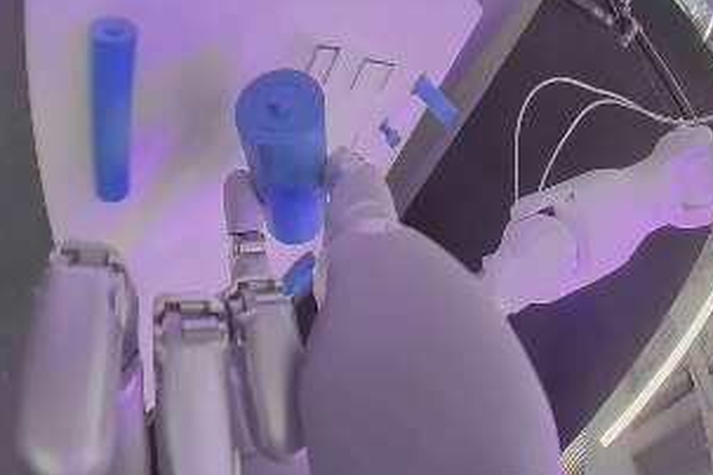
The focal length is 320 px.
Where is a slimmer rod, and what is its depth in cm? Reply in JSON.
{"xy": [111, 106], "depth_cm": 7.6}
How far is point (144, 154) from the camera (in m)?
0.115
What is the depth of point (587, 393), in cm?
93.3
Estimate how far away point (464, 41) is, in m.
0.312
